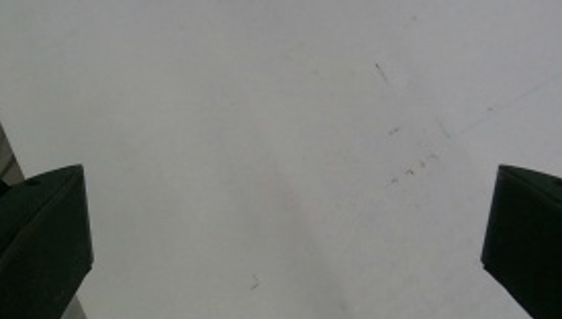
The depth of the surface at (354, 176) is 0.280 meters.
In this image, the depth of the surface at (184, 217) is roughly 0.272 meters.
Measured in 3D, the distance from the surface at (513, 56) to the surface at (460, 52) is 0.033 meters.
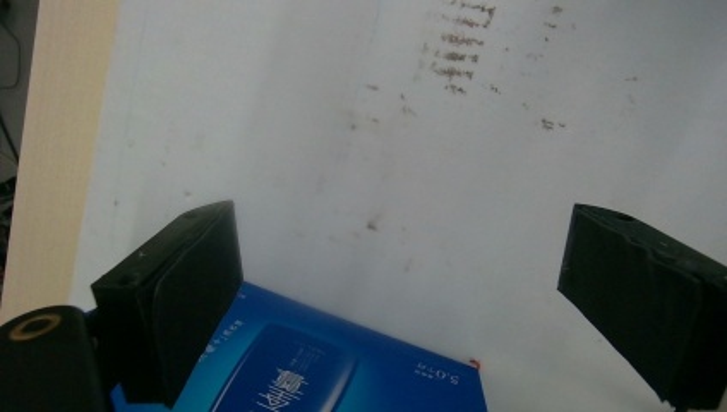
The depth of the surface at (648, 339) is 0.068 meters.
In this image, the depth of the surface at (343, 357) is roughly 0.249 meters.
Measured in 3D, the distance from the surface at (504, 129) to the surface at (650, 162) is 0.099 meters.
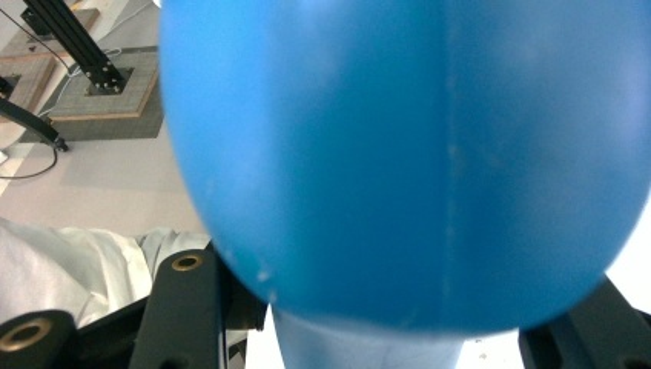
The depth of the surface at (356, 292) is 0.055 meters.
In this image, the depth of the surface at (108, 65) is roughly 1.381 meters.
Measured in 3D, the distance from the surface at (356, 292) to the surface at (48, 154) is 1.673 meters.
